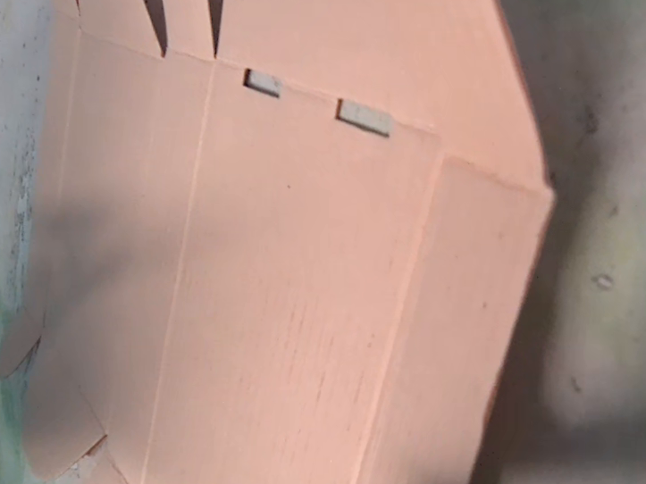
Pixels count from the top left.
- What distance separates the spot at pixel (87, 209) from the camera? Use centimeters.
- 29.0 cm
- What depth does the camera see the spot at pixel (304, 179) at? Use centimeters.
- 15.3 cm
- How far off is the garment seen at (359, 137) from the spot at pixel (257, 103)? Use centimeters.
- No garment in view, so I can't say.
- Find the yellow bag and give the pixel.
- I don't see the yellow bag anywhere in the frame.
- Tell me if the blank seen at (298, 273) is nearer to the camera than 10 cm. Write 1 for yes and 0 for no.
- 0
